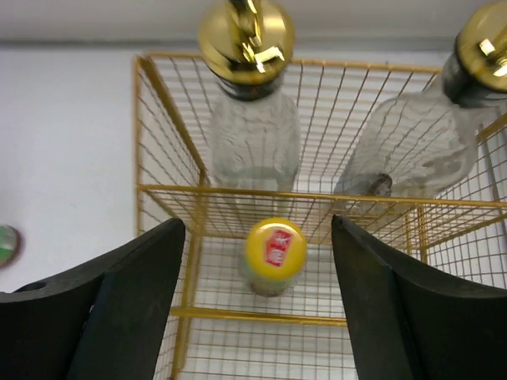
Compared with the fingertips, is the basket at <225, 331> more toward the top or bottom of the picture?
bottom
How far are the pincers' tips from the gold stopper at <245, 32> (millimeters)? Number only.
80
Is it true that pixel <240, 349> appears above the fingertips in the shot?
no
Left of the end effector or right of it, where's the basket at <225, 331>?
left
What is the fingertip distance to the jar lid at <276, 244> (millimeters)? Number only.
23
